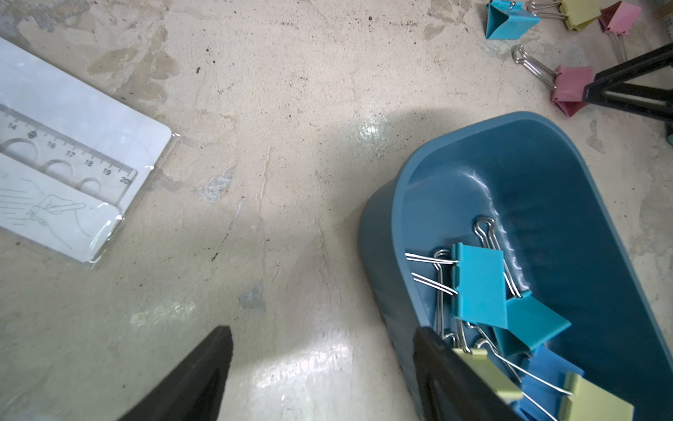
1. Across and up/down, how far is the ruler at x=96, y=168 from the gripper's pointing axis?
124 millimeters left and 47 millimeters up.
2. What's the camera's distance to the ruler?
Around 126 millimeters.
